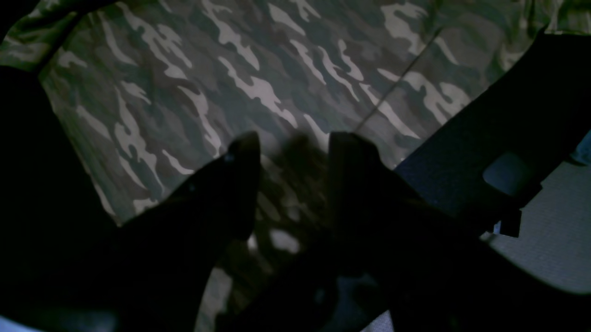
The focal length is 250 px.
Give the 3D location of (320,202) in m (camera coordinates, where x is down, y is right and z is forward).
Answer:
(0.029, 0.017, 0.212)

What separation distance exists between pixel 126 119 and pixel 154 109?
3.1cm

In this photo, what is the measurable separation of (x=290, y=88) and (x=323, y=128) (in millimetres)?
50

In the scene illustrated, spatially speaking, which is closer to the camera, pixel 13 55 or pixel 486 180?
pixel 486 180

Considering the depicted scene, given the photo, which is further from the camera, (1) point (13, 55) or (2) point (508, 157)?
(1) point (13, 55)

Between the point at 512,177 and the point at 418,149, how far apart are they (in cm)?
7.3

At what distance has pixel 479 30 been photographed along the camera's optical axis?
21.0 centimetres

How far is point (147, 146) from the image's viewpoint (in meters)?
0.244

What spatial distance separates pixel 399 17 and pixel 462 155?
134 mm

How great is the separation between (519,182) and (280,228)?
0.632ft

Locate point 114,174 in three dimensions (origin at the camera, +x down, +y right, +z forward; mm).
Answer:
(6, -183, 246)

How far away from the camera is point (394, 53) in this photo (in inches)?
8.74

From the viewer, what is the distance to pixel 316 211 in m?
0.211

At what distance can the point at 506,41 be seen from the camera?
208 mm

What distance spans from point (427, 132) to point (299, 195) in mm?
118

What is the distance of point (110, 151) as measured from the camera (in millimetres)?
249

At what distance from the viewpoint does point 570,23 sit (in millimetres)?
204

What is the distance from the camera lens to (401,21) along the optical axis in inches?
8.82

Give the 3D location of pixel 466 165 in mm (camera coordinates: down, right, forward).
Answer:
(-3, 133, 200)

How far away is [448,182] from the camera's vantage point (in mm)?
200
